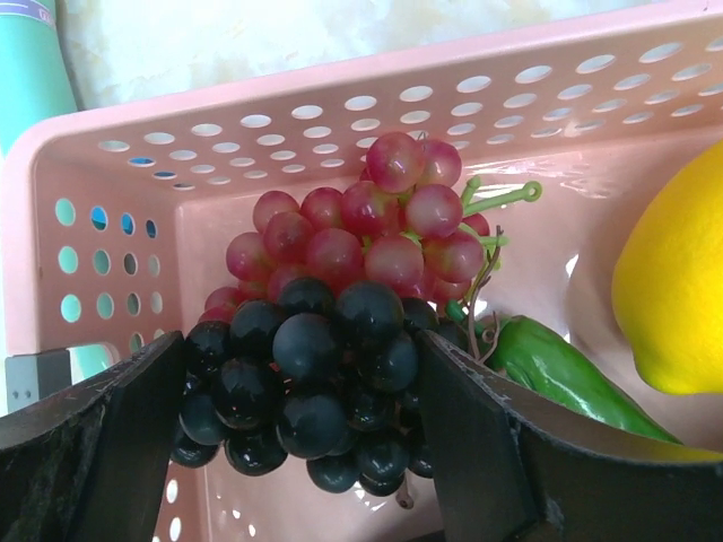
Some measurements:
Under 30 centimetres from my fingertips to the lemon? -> Yes
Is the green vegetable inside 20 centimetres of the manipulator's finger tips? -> Yes
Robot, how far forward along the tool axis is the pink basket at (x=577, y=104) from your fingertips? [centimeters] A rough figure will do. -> About 5 centimetres
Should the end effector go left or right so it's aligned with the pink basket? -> Right
